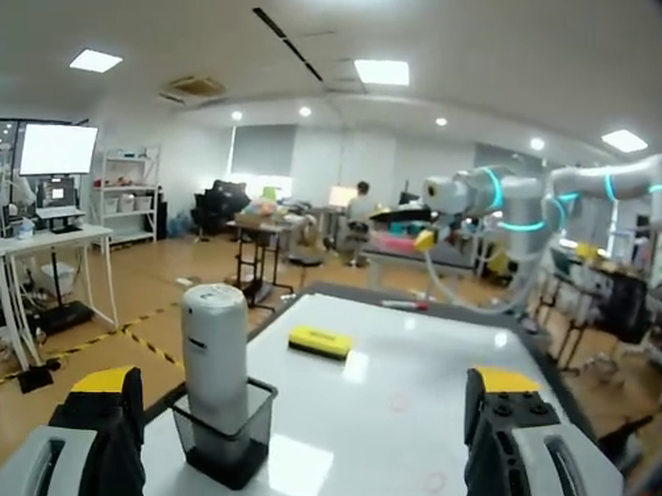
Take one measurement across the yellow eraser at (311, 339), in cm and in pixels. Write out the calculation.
True span ≈ 10.9 cm
Endpoints: (290, 334), (350, 350)
Apparent span = √((350 − 290)² + (350 − 334)²) = 62 px
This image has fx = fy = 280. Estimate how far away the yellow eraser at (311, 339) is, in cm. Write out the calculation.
Distance = focal length × true span / apparent span = 280 × 10.9 / 62 = 49.2 cm
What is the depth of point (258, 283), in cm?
281.9
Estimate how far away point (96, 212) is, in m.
3.466
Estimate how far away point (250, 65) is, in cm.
284.6
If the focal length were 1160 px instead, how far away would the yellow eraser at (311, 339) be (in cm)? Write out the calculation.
Distance = focal length × true span / apparent span = 1160 × 10.9 / 62 = 203.9 cm
